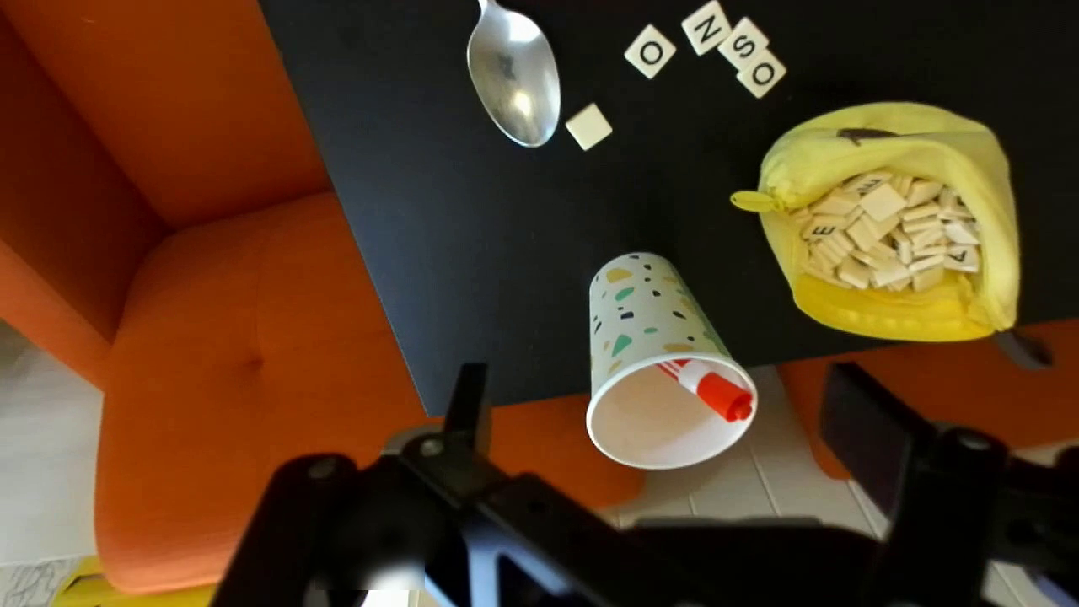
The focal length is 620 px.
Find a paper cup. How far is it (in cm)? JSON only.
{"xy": [643, 324], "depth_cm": 31.2}
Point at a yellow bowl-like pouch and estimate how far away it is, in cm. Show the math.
Pixel: (893, 324)
Opposite edges: (875, 103), (875, 337)
Size in pixels = 337 - 103 = 234 px
True size ≈ 13.7 cm
Depth = focal length * true size / size in pixels = 620 * 13.7 / 234 = 36.3 cm
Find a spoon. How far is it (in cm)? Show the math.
Pixel: (515, 81)
Opposite edges: (473, 83), (554, 60)
Size in pixels = sqrt((554 - 473)^2 + (83 - 60)^2) = 84 px
True size ≈ 4.2 cm
Depth = focal length * true size / size in pixels = 620 * 4.2 / 84 = 31.0 cm
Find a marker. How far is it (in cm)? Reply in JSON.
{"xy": [716, 390], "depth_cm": 30.9}
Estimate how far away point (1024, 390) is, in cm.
64.6
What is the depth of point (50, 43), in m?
0.683
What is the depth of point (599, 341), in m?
0.332
